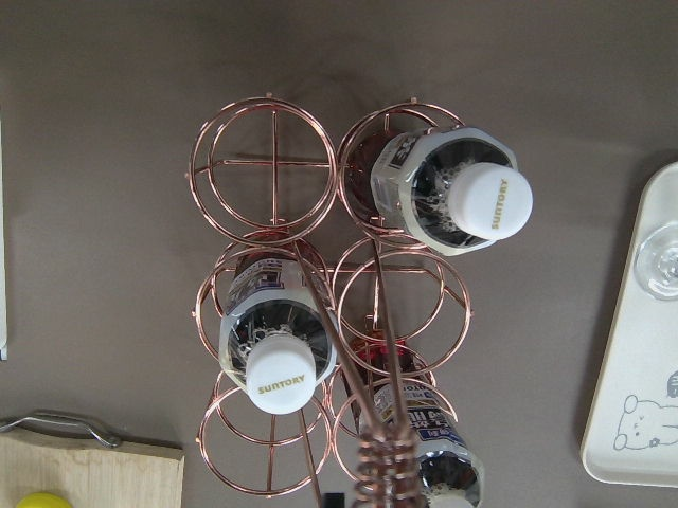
Prompt: Which of the spot at column 392, row 492 and the spot at column 598, row 203 is the camera farther from?
Response: The spot at column 598, row 203

Prompt: am i right that the spot at column 134, row 334 is further from camera than the spot at column 49, row 35
Yes or no?
Response: Yes

Prompt: Taking depth into account, what's the distance between the spot at column 49, row 35 and the spot at column 392, row 492?
Response: 40.9 cm

Prompt: Can you measure the spot at column 424, row 411 to the spot at column 65, row 84?
Response: 36.6 cm

